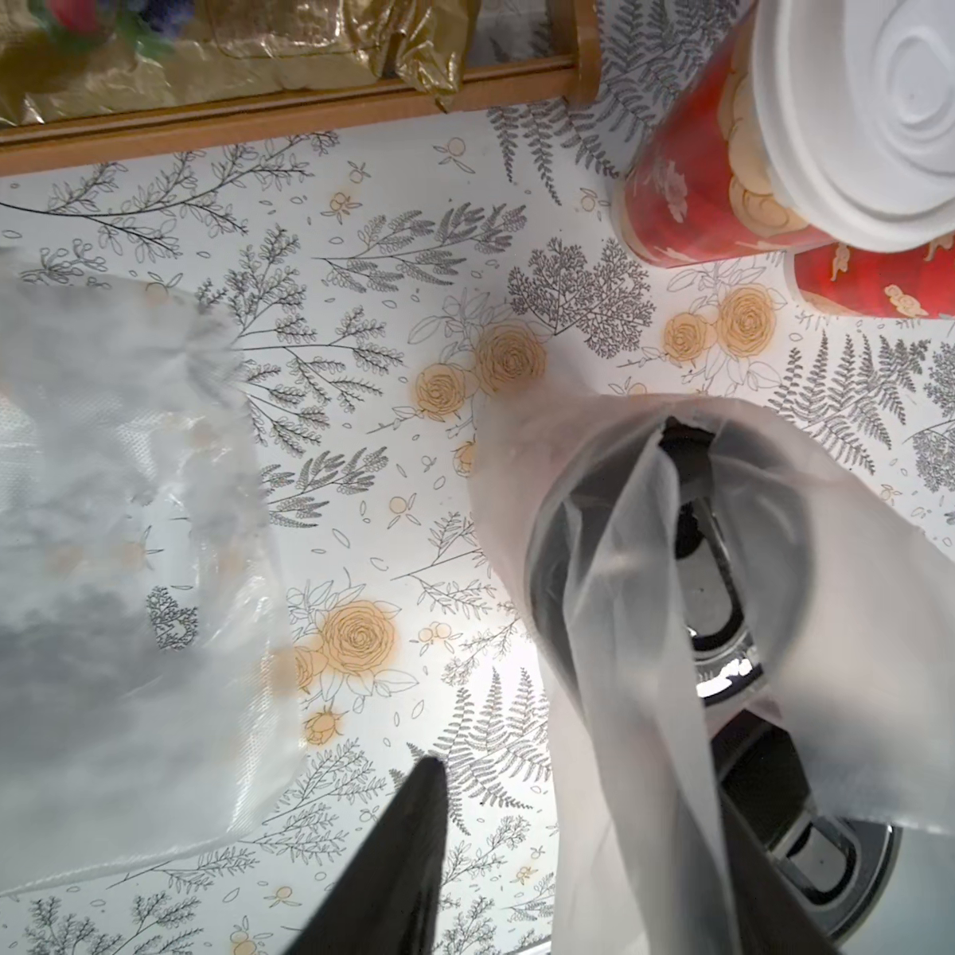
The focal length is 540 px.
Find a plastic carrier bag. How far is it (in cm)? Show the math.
Pixel: (35, 718)
Edge pixels: (38, 286), (38, 883)
Apparent size = 883 - 286 = 597 px
True size: about 30.1 cm
Distance = focal length * true size / apparent size = 540 * 30.1 / 597 = 27.2 cm
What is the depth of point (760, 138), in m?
0.15
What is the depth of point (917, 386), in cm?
36.4
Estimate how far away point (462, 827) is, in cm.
35.2
